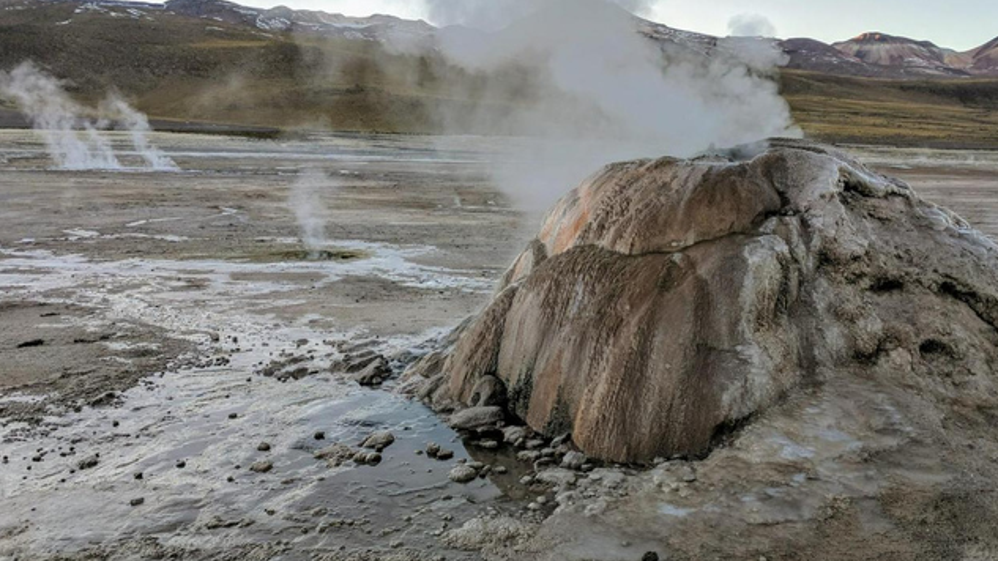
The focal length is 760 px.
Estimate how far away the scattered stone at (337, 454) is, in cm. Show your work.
Edges: (313, 454), (355, 454)
Physical size ≈ 33.0 cm
Size in pixels = 355 - 313 = 42 px
Depth = focal length · physical size / size in pixels = 760 · 33.0 / 42 = 597.1 cm
